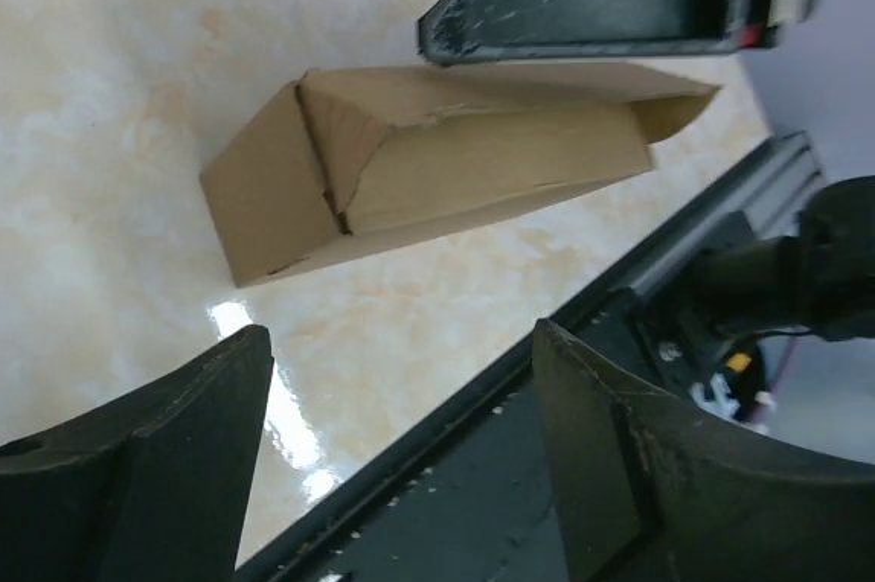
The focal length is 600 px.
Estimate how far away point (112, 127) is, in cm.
23.3
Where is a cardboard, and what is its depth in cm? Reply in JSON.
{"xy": [331, 153], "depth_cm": 17.4}
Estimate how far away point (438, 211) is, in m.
0.19
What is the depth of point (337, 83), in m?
0.17
